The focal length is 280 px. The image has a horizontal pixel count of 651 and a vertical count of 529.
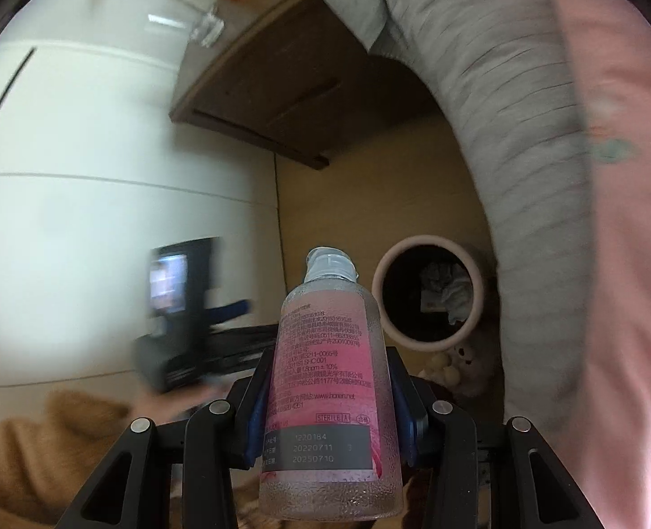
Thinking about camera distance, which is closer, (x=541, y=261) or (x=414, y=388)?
(x=414, y=388)

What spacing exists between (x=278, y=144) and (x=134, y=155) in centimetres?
37.6

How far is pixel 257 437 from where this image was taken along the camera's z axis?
0.071 meters

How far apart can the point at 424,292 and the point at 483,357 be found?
17.2 cm

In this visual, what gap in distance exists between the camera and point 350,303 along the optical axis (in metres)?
0.105

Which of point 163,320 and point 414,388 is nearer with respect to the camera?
point 414,388

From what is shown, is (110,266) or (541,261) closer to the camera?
(541,261)

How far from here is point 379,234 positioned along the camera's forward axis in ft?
2.229

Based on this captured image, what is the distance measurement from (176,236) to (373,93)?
55.0cm

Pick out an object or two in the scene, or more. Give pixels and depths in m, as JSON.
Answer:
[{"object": "bottle", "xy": [330, 380], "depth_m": 0.079}]

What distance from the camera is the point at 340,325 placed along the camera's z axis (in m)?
0.096

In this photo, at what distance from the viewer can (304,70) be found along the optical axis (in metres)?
0.364

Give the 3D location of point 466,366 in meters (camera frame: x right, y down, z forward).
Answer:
(0.263, 0.184, 0.438)

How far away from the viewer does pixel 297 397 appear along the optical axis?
77 millimetres

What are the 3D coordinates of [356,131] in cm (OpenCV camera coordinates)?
(7.0, -30.7, 58.4)

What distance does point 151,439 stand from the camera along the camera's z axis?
0.054m

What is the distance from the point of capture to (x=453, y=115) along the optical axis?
0.178m

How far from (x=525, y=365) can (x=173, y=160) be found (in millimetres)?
807
